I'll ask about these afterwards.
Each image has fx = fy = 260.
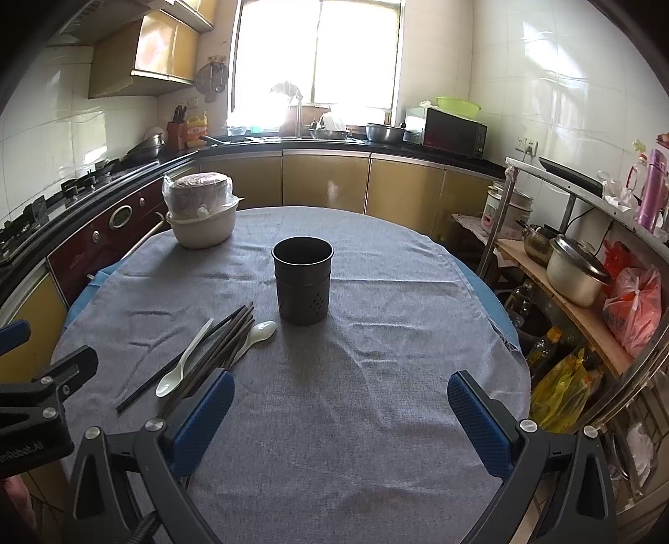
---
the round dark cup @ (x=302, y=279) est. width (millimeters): 72
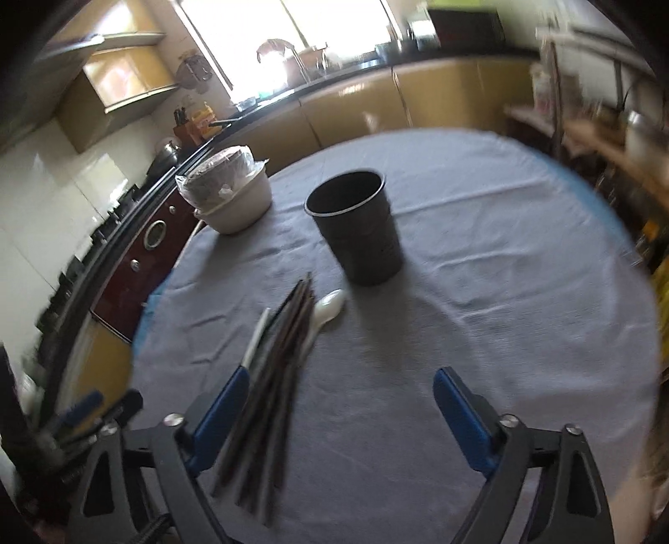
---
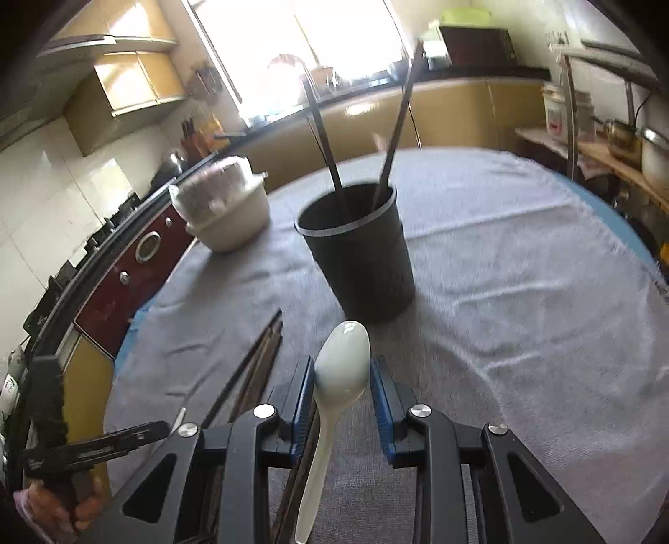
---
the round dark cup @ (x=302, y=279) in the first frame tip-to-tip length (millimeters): 125
